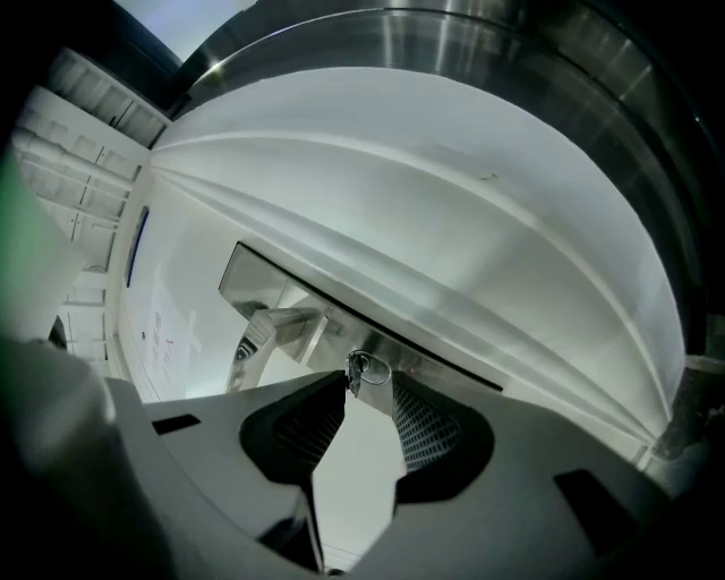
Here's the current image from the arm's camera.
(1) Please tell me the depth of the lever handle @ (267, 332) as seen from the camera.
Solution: 10.1 centimeters
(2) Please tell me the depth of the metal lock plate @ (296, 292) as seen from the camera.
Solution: 15.0 centimeters
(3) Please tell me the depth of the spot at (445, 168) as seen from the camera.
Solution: 9.2 centimeters
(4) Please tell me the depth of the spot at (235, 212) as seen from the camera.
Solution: 14.9 centimeters
